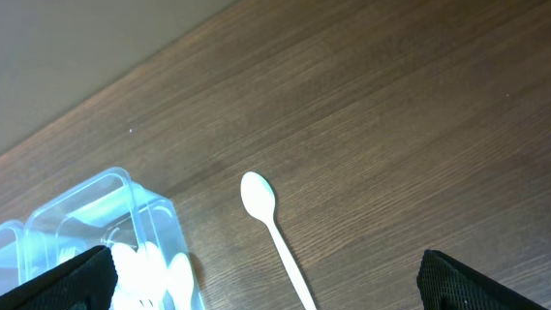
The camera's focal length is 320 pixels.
What is the distance between the camera and point 40,257? Tell me briefly.
Answer: About 332mm from the camera.
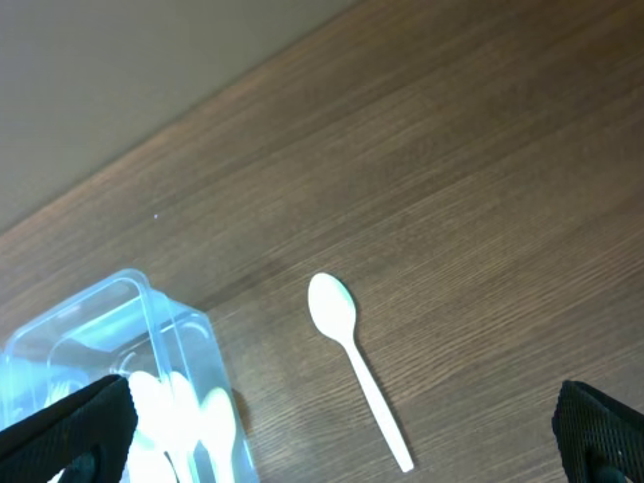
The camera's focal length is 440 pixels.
What is the distance between the camera and point 643,27? Tell me briefly.
Answer: About 368mm from the camera.
